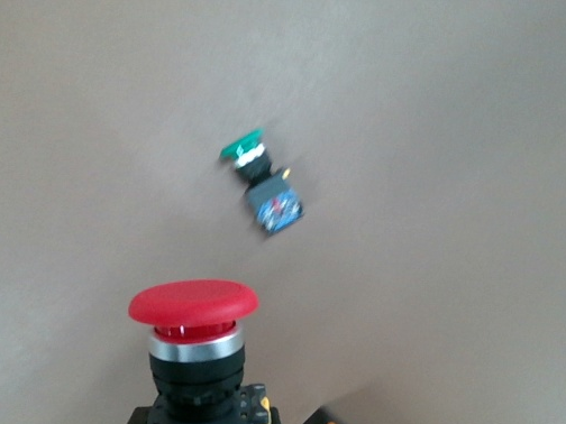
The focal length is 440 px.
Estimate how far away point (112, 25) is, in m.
0.339
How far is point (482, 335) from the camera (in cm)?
39.7
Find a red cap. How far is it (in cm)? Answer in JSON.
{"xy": [188, 311], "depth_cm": 12.5}
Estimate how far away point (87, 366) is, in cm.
40.1
